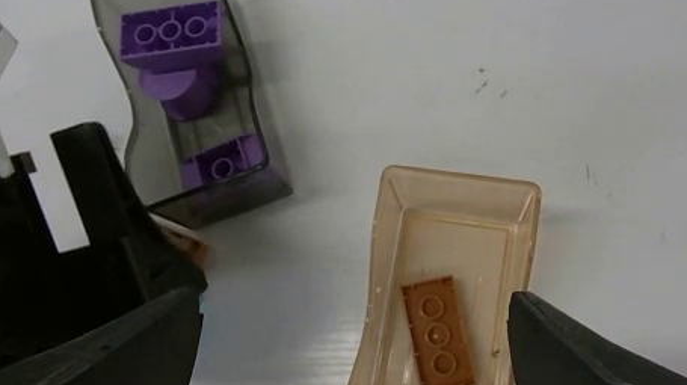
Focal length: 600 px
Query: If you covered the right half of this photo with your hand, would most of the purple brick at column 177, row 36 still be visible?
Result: yes
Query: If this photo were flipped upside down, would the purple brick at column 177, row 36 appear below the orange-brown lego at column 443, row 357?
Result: yes
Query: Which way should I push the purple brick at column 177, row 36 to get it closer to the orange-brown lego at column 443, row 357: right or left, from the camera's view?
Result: right
